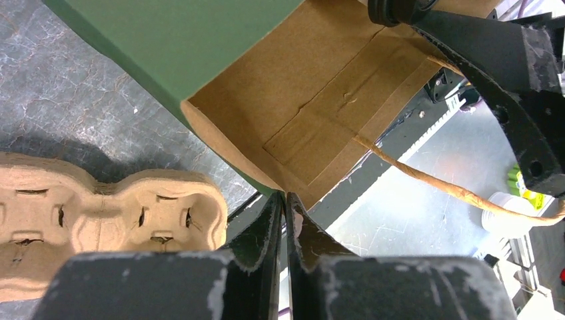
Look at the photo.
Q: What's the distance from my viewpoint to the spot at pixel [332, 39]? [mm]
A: 204 mm.
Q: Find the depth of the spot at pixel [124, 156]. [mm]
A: 296 mm.
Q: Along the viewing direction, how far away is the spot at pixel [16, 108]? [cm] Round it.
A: 25 cm.
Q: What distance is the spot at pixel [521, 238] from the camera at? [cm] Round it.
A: 74 cm.
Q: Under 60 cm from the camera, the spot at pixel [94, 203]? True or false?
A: True.
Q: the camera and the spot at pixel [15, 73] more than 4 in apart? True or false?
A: True.
